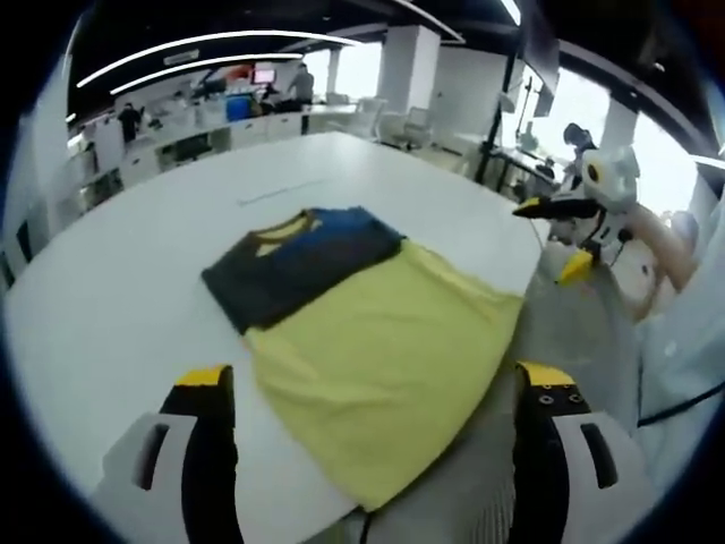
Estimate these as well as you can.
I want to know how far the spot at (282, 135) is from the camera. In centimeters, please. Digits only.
212.9
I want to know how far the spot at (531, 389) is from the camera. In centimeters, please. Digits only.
7.5
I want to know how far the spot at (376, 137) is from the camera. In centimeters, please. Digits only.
241.6
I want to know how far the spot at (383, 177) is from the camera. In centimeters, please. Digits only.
69.8
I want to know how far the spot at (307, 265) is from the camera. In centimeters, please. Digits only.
35.9
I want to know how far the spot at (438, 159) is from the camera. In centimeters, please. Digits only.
397.6
